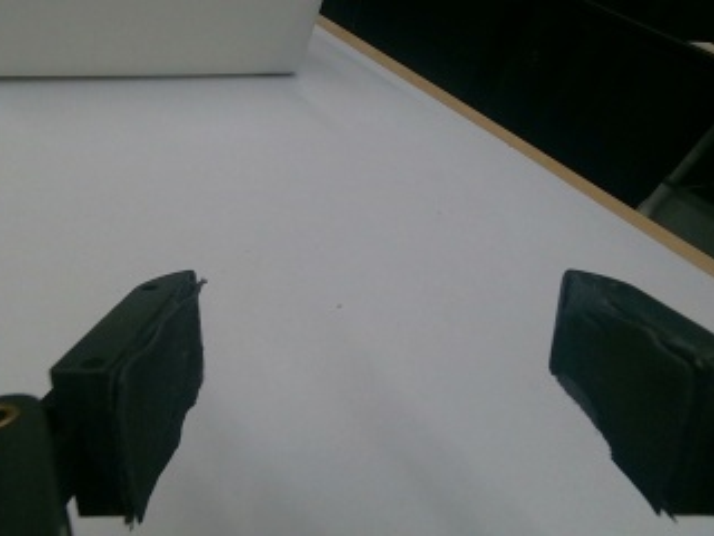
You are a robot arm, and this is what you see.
Prompt: How far is the spot at pixel 349,197 from where the picture was taken?
Response: 299 mm

Prompt: Which is nearest the camera out of the spot at pixel 688,188 and the spot at pixel 155,362?
Response: The spot at pixel 155,362

Prompt: Distance of the spot at pixel 219,371 from the lens?
Response: 178 mm

Prompt: am i right that the spot at pixel 137,269 is further from camera than the spot at pixel 614,32
Yes or no?
Response: No

Prompt: Is the spot at pixel 601,97 less than 3000 mm away from where the picture was taken? Yes or no?
Response: Yes

Prompt: Between the spot at pixel 219,371 and the spot at pixel 614,32, what's the distance?
Response: 1129 mm

